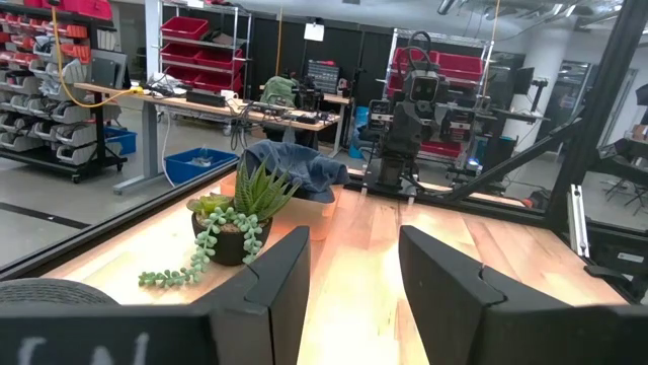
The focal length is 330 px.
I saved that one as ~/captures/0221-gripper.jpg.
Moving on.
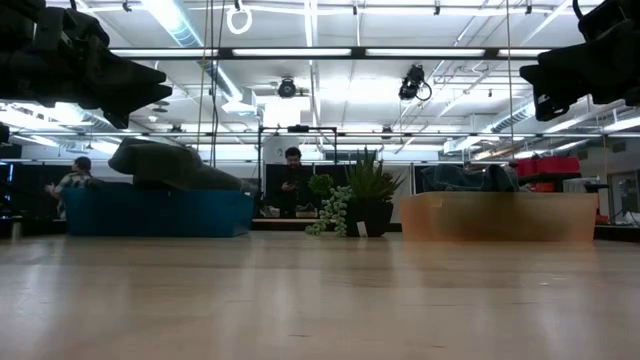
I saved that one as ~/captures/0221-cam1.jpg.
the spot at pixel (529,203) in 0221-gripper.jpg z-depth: 757 millimetres
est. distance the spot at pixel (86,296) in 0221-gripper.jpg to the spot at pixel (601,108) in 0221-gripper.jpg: 851 millimetres
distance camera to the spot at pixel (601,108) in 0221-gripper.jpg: 642 millimetres
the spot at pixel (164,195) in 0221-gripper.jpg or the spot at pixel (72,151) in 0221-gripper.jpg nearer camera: the spot at pixel (164,195) in 0221-gripper.jpg
